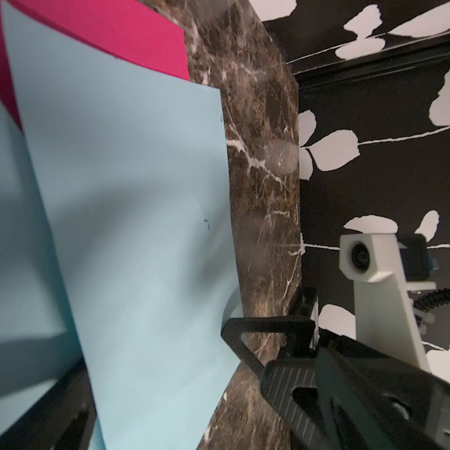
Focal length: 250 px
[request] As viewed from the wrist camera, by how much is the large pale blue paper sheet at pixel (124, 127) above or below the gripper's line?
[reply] up by 7.2 cm
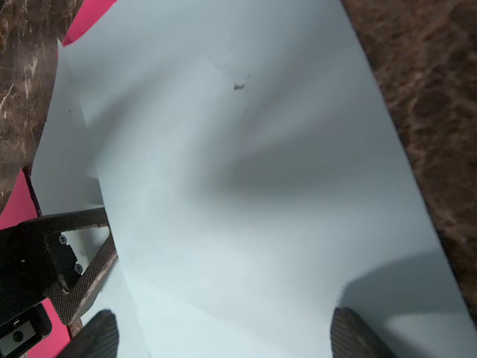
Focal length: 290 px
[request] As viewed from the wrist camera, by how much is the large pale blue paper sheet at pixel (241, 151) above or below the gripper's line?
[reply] up by 3.6 cm
